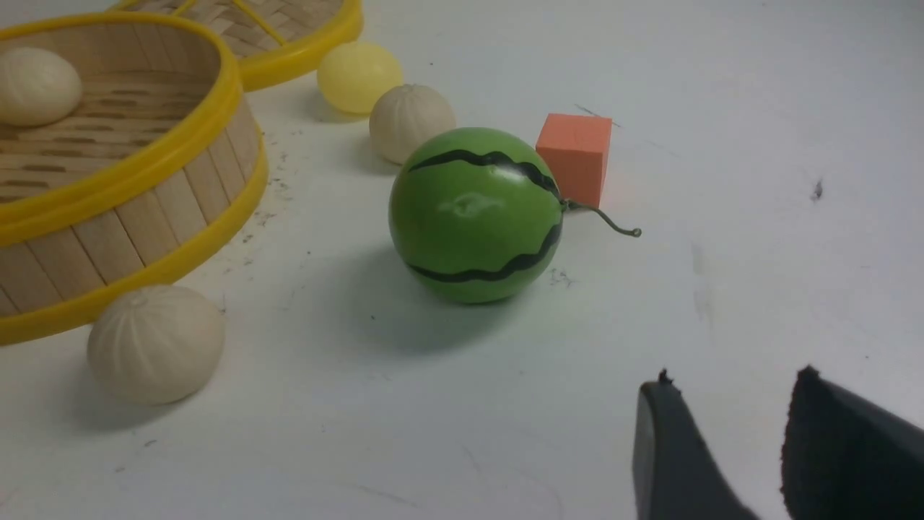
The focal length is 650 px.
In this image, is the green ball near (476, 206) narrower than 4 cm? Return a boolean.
False
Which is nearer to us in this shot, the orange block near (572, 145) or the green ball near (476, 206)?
The green ball.
